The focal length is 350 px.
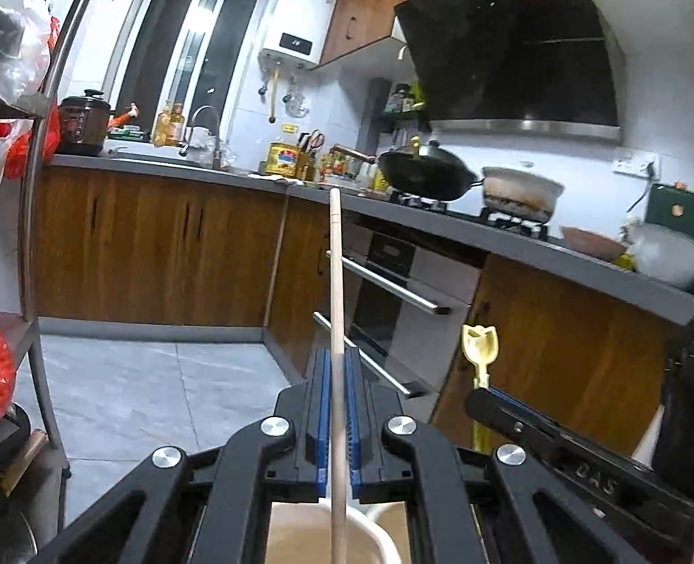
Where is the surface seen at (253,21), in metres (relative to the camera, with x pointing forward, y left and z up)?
(1.684, 0.582, 1.656)

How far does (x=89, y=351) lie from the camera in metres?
1.137

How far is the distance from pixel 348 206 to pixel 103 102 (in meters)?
1.198

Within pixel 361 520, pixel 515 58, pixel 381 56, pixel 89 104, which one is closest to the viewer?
pixel 361 520

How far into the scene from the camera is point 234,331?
157.8 cm

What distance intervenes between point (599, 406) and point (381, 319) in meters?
0.594

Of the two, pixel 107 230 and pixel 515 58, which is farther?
pixel 107 230

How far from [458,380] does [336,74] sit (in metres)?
1.776

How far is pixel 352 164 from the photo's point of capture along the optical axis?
1.826 meters

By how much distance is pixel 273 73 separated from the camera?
1751 millimetres

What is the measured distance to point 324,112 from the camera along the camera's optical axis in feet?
5.993

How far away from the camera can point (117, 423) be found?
86.8 centimetres

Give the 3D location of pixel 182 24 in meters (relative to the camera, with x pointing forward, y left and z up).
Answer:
(1.482, 0.976, 1.552)

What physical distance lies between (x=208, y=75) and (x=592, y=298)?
2.152 meters

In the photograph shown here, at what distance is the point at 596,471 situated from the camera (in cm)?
9.4

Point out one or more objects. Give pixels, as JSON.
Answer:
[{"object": "wooden stick", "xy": [335, 300]}]

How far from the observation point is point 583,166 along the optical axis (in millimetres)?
925

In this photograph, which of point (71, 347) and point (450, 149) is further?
point (450, 149)
